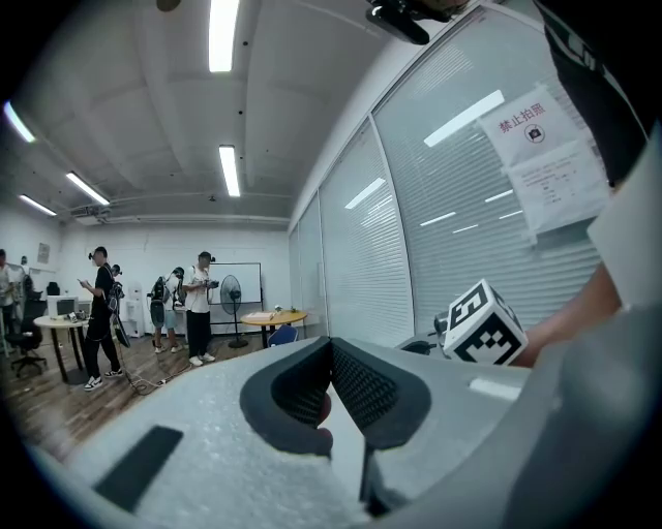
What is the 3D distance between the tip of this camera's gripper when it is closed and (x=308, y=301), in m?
2.260

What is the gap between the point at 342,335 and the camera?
1.339 m

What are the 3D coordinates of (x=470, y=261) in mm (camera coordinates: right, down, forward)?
(519, 3, 473)

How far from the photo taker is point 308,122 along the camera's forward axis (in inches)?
78.00

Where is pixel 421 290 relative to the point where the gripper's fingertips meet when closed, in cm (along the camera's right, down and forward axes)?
(41.3, 8.6, 55.7)

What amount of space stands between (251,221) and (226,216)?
1.938ft

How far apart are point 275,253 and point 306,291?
1847 mm

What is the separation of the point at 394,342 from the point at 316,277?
1335mm

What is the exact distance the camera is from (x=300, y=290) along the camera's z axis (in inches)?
108.15

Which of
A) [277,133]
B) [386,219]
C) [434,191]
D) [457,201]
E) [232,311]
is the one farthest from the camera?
[232,311]

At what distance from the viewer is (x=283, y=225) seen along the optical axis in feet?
13.058

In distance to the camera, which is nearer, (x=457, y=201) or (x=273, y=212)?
(x=457, y=201)

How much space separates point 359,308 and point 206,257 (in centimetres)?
240.9

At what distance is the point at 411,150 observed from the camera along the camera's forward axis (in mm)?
672

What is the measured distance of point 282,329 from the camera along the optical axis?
1380 mm

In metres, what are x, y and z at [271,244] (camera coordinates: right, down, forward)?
(-1.505, -0.424, 3.775)

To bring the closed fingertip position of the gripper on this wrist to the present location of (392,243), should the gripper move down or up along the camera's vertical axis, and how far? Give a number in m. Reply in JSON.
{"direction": "up", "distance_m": 0.153}

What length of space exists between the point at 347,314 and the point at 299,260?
1722 millimetres

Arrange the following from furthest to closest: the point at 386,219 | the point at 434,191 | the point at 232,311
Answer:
1. the point at 232,311
2. the point at 386,219
3. the point at 434,191

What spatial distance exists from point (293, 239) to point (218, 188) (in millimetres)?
2377

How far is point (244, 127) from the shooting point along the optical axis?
193.5 cm

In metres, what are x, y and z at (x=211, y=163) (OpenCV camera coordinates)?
(-2.502, -2.040, 2.475)

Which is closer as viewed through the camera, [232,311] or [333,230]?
[333,230]

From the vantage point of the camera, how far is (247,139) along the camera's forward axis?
2105 millimetres

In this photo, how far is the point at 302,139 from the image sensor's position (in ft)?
7.663

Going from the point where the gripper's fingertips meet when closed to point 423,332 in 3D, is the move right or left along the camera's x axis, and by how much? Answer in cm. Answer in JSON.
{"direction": "right", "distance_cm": 42.4}

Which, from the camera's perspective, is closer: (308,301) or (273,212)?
(308,301)
